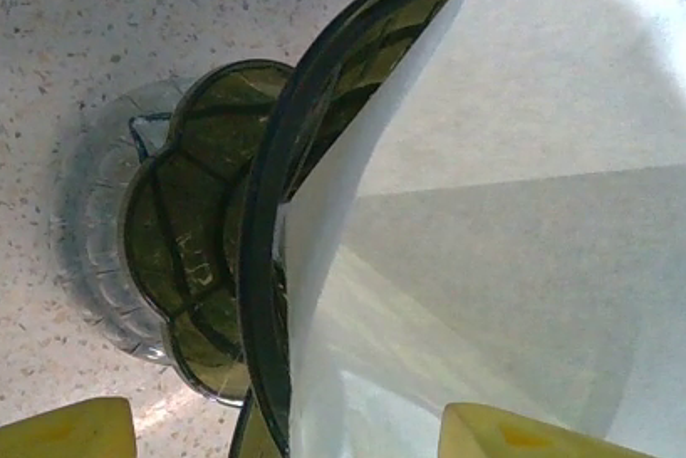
To slide the dark dripper at (190, 234) toward the coffee filter at (545, 215), which way should I push it, left or right, from the camera's view?
Answer:
right
To pass between the coffee filter at (545, 215) and the dark dripper at (190, 234) without going around either, which side of the coffee filter at (545, 215) should the fingers skim past, right or left?
Answer:
left
